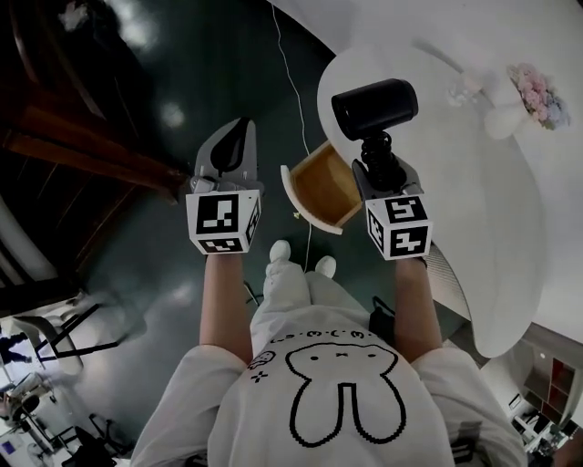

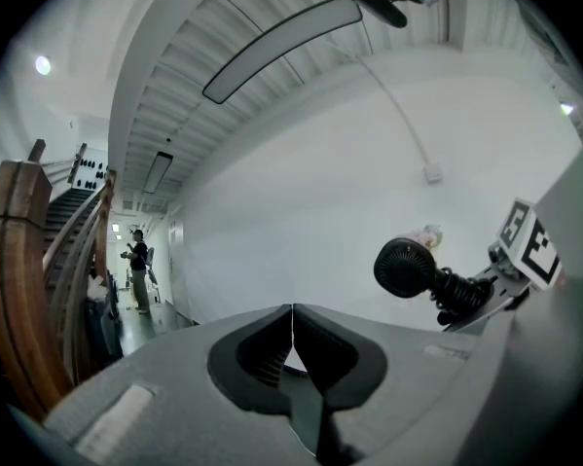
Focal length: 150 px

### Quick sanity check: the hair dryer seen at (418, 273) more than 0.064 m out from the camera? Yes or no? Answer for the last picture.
Yes.

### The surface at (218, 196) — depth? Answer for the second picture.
1.56 m.

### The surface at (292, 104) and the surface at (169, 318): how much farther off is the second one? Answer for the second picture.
1.01 m.

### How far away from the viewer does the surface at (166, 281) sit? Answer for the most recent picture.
2.67 m.

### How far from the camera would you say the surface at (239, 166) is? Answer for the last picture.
1.40 m.

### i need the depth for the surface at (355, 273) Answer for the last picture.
0.77 m.

